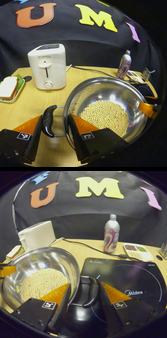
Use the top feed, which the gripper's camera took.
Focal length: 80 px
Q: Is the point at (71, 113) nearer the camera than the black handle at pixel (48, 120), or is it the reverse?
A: black handle at pixel (48, 120)
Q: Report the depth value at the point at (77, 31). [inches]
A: 16.2
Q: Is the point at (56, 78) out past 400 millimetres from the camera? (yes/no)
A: no
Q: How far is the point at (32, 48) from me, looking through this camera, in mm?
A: 370
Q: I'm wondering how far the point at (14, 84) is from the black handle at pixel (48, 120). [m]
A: 0.226
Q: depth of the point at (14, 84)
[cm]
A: 18.7
